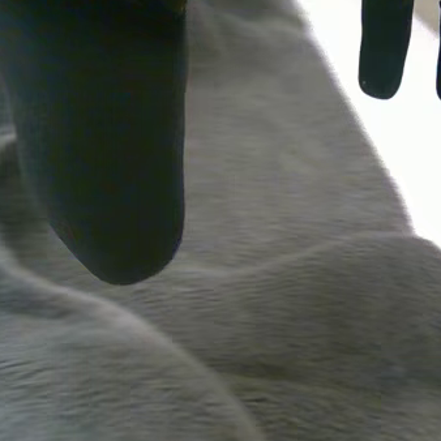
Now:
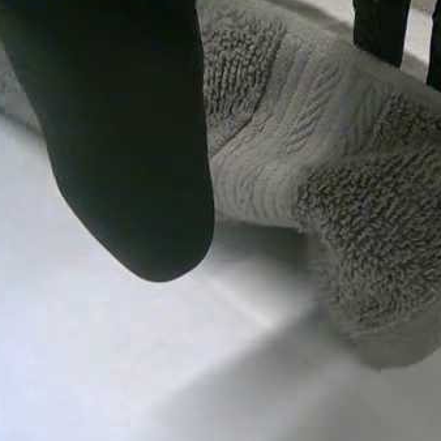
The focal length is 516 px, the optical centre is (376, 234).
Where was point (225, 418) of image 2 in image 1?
out of view
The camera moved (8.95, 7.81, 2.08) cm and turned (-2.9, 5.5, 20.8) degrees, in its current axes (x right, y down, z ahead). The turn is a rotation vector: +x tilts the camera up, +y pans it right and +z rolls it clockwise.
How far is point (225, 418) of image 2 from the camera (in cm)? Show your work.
In image 1: out of view, so can't triangulate
Depth ≈ 15.1 cm
